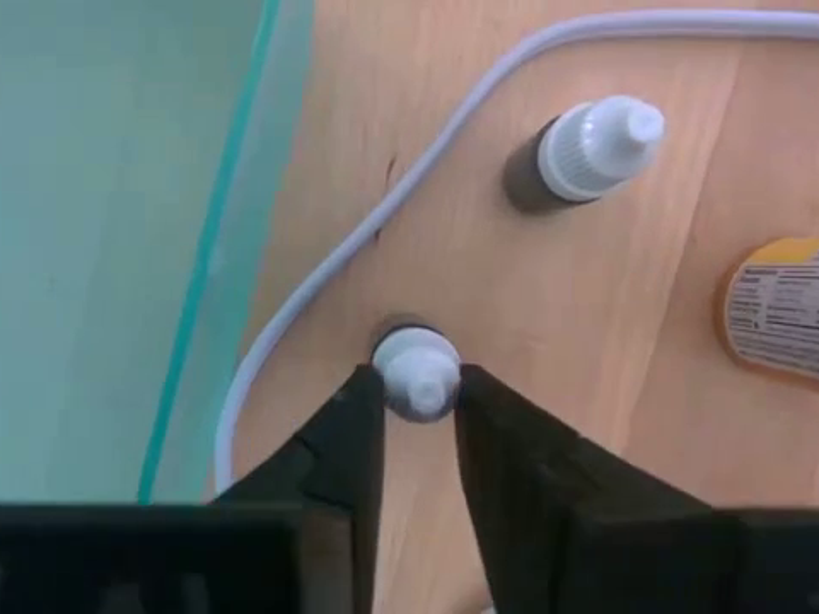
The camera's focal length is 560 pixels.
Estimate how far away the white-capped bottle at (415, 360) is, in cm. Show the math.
True size ≈ 1.9 cm
Opposite edges: (404, 328), (437, 420)
Size in pixels = √((437 - 404)² + (420 - 328)²) = 98 px
Depth = focal length × true size / size in pixels = 560 × 1.9 / 98 = 10.9 cm
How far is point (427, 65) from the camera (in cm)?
13.3
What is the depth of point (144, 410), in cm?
14.1
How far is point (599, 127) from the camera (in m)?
0.096
